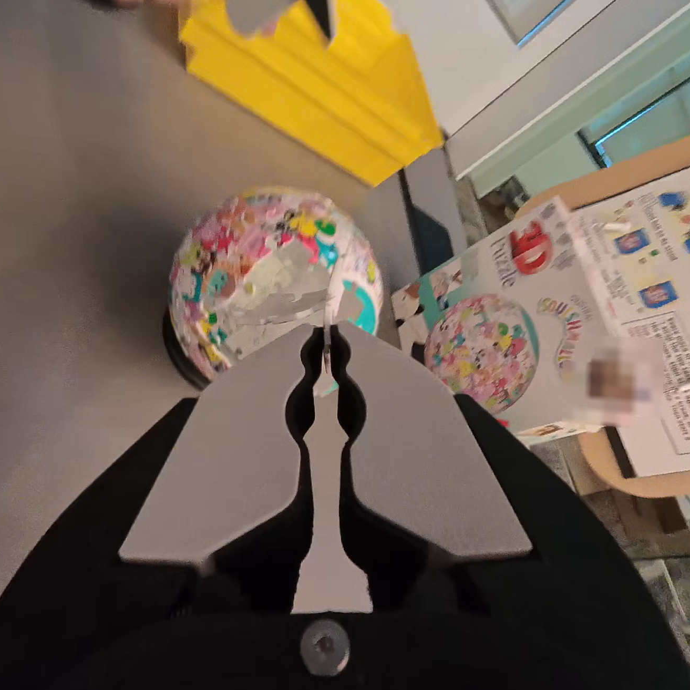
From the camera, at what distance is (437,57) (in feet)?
9.69

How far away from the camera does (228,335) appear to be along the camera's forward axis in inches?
8.35

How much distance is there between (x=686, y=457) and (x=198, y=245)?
418 mm

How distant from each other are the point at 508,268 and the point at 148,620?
402 mm

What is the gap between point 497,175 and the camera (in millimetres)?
3552

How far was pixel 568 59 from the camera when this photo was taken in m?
2.95

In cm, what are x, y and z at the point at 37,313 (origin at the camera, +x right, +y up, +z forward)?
(-17.0, 1.7, 22.8)

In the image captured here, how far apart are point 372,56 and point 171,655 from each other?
71.4cm

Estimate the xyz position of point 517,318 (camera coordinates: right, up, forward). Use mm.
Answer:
(153, 23, 383)

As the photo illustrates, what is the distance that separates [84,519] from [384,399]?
0.200ft

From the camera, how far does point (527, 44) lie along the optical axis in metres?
2.98

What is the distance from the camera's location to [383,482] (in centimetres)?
7.5

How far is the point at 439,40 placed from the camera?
286.4 centimetres

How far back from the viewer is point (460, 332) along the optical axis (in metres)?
0.42

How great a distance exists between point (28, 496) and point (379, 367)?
0.637 ft

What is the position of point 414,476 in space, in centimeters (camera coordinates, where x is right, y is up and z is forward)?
(1.2, -2.4, 7.7)

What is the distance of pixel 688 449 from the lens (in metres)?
0.37
